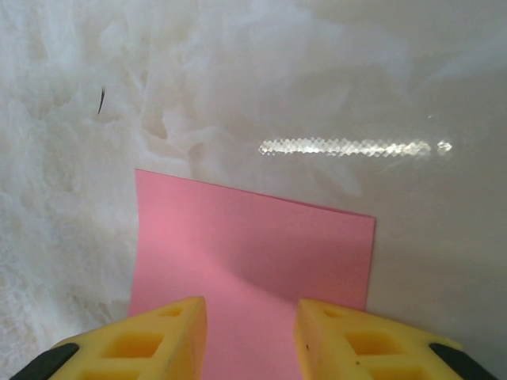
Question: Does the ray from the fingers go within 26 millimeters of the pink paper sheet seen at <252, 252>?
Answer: yep

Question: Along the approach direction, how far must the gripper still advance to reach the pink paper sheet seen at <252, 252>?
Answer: around 0.011 meters

